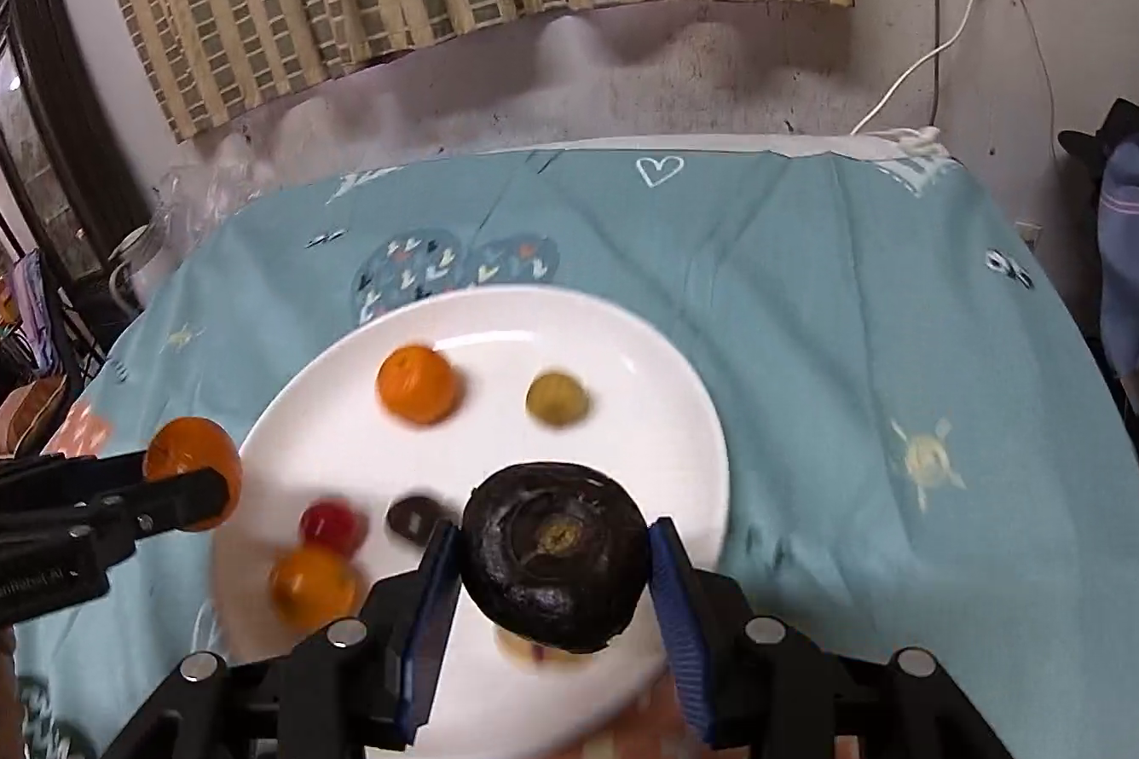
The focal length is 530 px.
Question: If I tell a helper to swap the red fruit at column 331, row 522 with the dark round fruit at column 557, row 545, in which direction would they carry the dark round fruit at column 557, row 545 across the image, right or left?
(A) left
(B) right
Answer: (A) left

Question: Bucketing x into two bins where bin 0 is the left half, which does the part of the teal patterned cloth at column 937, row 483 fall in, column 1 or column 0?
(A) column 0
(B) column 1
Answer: (B) column 1

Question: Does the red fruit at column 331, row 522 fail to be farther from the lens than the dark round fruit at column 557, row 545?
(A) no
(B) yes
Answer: (A) no

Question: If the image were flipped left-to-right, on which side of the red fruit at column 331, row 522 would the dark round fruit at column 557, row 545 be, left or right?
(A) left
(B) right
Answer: (A) left

